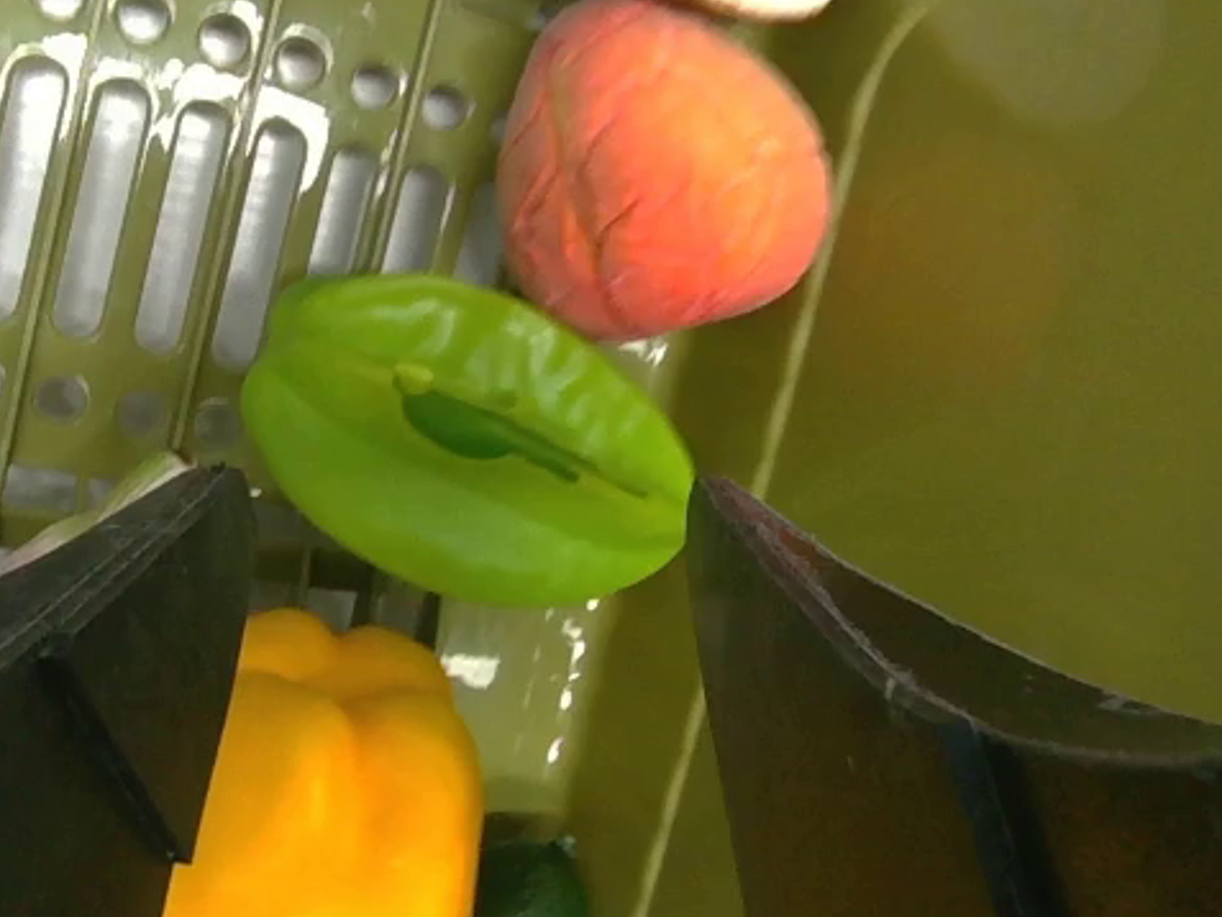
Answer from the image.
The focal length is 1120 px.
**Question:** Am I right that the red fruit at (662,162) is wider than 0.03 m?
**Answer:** yes

